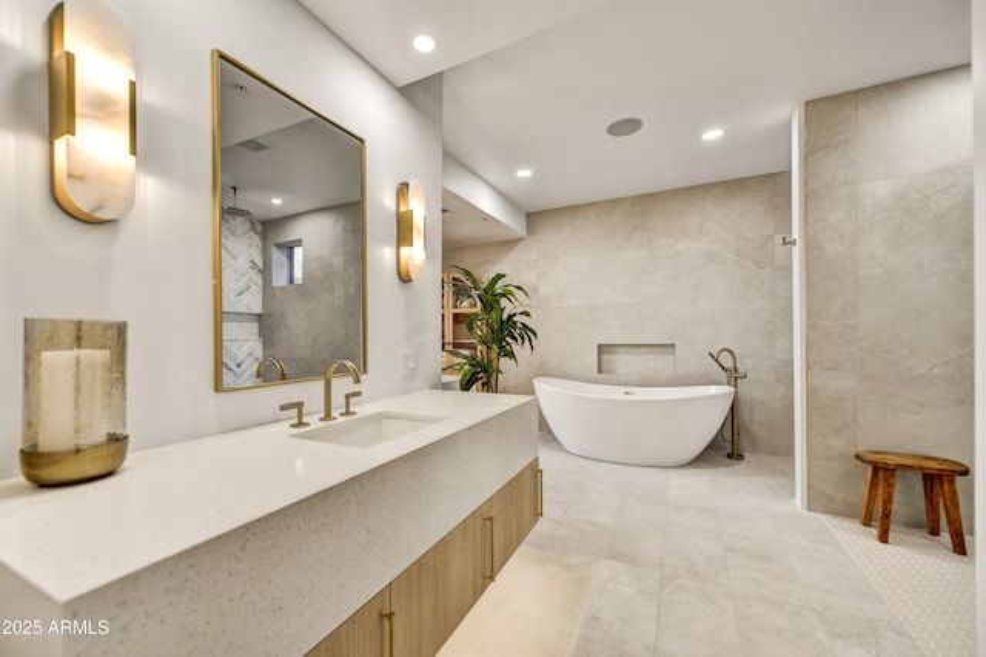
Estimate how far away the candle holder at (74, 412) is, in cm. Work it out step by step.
Edge pixels: (75, 319), (70, 484)
Real size ≈ 33.7 cm
Size in pixels = √((75 - 70)² + (484 - 319)²) = 165 px
Focal length ≈ 390 px
Distance from the camera = focal length · real size / size in pixels = 390 · 33.7 / 165 = 79.7 cm
